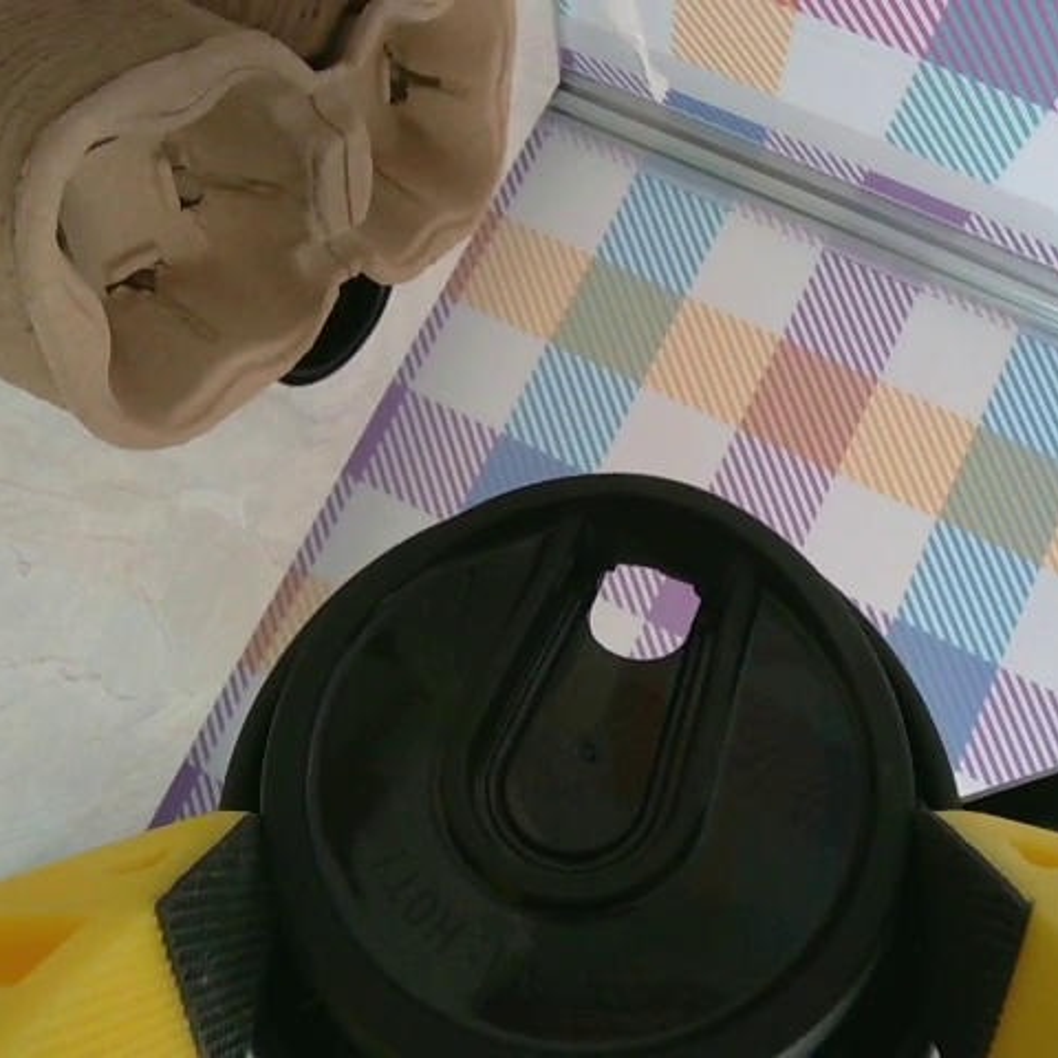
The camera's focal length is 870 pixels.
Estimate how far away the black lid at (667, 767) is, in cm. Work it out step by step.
Actual size ≈ 6.8 cm
Opposite edges: (263, 767), (911, 767)
Size in pixels = 911 - 263 = 648 px
Distance from the camera = focal length × actual size / size in pixels = 870 × 6.8 / 648 = 9.1 cm
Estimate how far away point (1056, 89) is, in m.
0.538
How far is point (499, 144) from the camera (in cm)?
35.1
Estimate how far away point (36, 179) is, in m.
0.187
